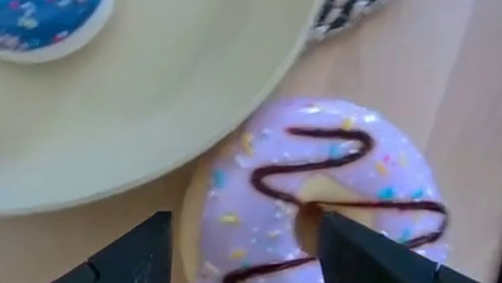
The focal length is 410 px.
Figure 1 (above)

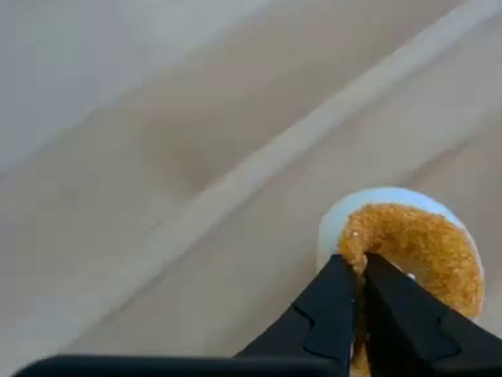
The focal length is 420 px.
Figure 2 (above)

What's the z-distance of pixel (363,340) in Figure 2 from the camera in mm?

about 88 millimetres

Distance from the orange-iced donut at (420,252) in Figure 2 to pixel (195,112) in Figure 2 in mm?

about 100 millimetres

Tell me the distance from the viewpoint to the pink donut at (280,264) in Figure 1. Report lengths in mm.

about 118 millimetres

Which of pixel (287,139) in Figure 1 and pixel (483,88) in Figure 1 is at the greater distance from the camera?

pixel (483,88) in Figure 1

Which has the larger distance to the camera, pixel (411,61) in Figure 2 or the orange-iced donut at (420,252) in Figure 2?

pixel (411,61) in Figure 2

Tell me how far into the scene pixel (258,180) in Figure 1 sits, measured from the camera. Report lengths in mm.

about 119 millimetres

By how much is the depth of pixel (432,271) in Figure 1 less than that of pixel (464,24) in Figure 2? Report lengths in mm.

108 millimetres

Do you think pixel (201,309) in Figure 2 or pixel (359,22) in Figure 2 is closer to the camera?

pixel (201,309) in Figure 2

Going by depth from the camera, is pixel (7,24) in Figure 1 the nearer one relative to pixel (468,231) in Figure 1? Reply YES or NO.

YES

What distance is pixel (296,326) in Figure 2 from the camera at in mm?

about 65 millimetres

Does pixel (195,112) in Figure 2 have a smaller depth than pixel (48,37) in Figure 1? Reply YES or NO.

NO

